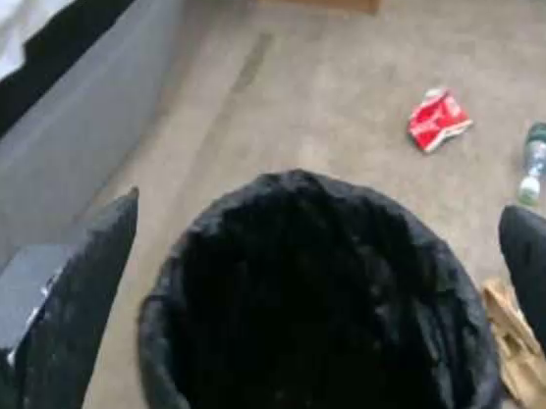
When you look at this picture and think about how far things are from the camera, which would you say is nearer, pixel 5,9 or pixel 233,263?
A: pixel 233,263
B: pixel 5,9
A
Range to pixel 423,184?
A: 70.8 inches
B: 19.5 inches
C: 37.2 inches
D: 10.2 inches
C
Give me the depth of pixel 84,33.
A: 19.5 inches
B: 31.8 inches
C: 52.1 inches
B
